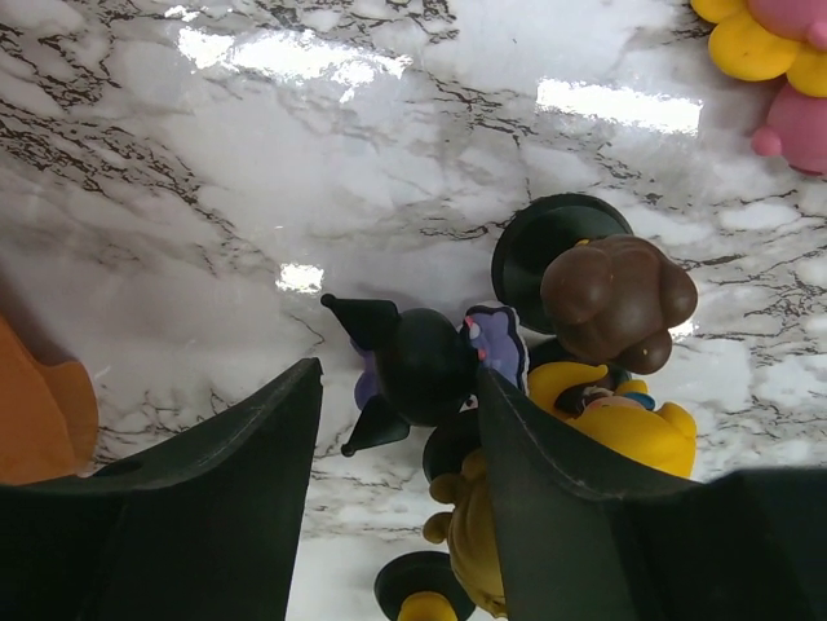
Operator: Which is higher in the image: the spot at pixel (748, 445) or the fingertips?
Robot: The fingertips are higher in the image.
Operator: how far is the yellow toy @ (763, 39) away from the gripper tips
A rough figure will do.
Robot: My estimate: 129 millimeters.
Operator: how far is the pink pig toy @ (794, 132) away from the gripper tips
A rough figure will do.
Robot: My estimate: 124 millimeters.
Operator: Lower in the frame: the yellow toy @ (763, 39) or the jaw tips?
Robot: In the frame, the jaw tips appear lower than the yellow toy @ (763, 39).
